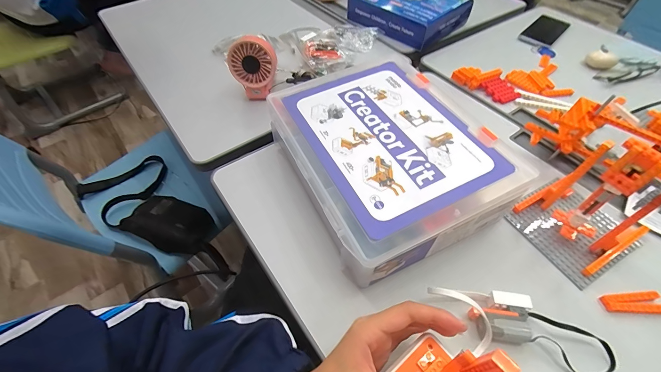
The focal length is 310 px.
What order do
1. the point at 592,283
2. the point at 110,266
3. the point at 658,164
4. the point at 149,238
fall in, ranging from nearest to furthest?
the point at 658,164 → the point at 592,283 → the point at 149,238 → the point at 110,266

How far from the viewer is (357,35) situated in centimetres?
67.5

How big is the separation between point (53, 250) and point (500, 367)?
118.7cm

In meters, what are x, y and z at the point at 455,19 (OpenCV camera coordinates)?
(0.287, -0.383, 0.702)

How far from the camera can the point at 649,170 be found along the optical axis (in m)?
0.298

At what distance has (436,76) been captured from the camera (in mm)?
621

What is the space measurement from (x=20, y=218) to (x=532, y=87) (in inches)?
33.18

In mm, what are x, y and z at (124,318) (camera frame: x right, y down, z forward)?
(-241, 155, 356)

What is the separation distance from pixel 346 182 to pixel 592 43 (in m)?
0.761

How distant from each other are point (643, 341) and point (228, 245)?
3.177 ft

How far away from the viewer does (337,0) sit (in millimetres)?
816

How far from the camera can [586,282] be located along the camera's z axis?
0.370m

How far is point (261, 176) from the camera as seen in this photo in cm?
50.6

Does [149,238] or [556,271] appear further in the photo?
[149,238]

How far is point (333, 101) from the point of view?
0.427 m

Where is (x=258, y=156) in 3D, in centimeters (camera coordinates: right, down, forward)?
(-11.2, -4.7, 47.6)

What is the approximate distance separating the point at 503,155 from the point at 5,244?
130.7 centimetres

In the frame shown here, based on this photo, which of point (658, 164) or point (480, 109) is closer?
point (658, 164)

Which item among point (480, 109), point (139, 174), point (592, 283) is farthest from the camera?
point (139, 174)

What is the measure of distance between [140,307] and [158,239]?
11.12 inches

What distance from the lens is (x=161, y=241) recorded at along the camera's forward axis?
622 millimetres

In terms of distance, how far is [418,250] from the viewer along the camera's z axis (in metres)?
0.344

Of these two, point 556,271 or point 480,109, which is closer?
point 556,271
